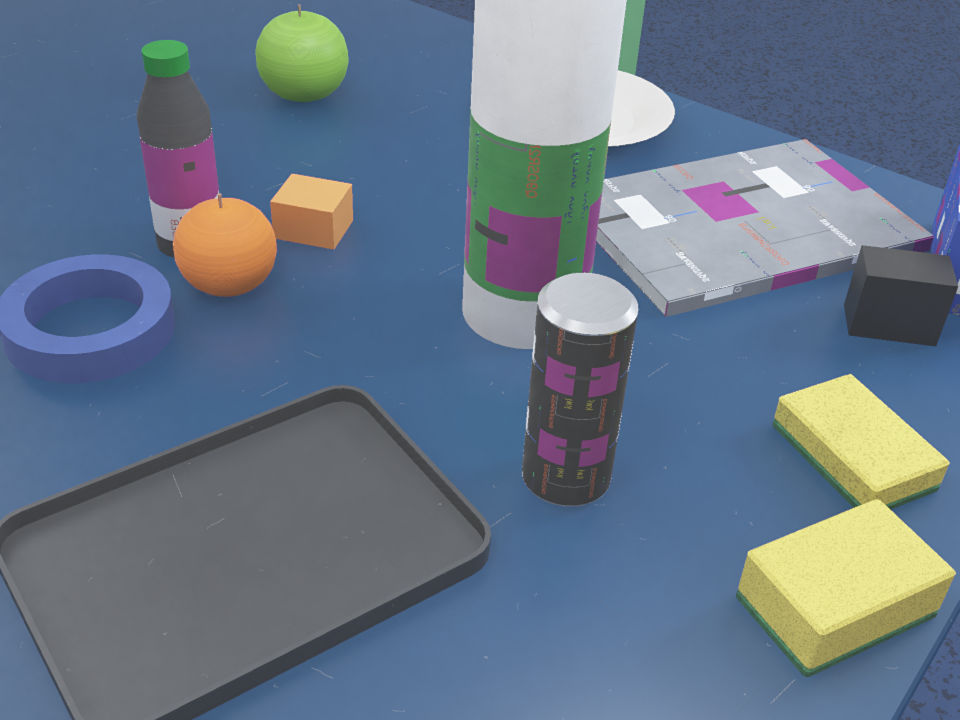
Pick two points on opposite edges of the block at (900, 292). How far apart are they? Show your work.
Physical size: about 6.2 cm
Edges: (895, 340), (906, 251)
Size in the image = sqrt((906 - 895)^2 + (340 - 251)^2) = 90 px
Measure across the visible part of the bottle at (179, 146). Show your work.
Physical size: about 4.8 cm
Edges: (142, 152), (212, 142)
Size in the image = sqrt((212 - 142)^2 + (152 - 142)^2) = 71 px
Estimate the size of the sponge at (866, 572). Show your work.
Physical size: about 9.8 cm
Edges: (758, 623), (926, 544)
Size in the image = sqrt((926 - 758)^2 + (623 - 544)^2) = 186 px
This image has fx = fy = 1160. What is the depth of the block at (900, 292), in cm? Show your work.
Distance from the camera = focal length * physical size / size in the image = 1160 * 6.2 / 90 = 79.9 cm
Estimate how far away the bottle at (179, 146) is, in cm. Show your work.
Distance from the camera = focal length * physical size / size in the image = 1160 * 4.8 / 71 = 78.4 cm
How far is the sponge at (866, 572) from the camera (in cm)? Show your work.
Distance from the camera = focal length * physical size / size in the image = 1160 * 9.8 / 186 = 61.1 cm
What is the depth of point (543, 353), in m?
0.613
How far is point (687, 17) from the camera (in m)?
2.770
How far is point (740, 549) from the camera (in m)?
0.654
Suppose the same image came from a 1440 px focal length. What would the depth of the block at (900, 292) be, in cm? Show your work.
Distance from the camera = focal length * physical size / size in the image = 1440 * 6.2 / 90 = 99.2 cm
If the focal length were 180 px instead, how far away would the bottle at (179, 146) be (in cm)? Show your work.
Distance from the camera = focal length * physical size / size in the image = 180 * 4.8 / 71 = 12.2 cm
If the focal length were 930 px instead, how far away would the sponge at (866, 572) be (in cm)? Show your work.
Distance from the camera = focal length * physical size / size in the image = 930 * 9.8 / 186 = 49.0 cm
